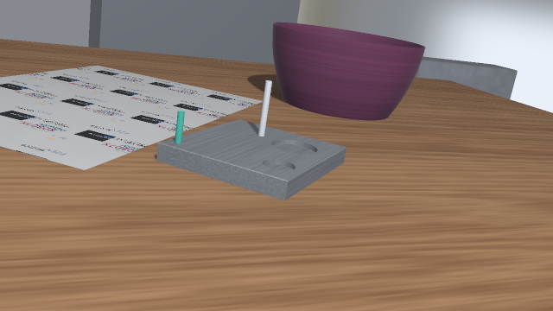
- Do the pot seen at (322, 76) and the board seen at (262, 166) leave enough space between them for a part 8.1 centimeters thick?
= Yep.
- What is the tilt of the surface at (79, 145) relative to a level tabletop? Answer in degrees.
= 0
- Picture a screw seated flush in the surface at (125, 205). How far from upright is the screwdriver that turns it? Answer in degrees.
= 0
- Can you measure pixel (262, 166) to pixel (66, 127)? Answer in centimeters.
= 15.6
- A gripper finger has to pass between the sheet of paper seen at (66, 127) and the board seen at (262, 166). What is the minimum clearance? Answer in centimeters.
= 2.1
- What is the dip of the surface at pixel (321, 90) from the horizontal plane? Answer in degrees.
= 70
